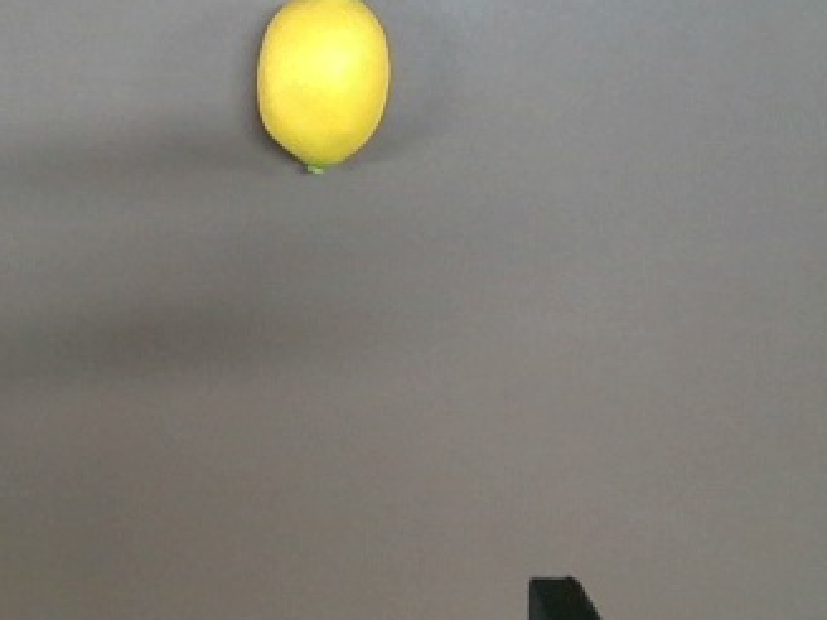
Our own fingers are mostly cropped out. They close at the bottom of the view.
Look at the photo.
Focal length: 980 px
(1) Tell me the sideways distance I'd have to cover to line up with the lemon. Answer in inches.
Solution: 0.8 inches to the right
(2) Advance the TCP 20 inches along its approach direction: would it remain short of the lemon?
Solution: No
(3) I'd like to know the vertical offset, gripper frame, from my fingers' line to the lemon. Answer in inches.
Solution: 4.3 inches up
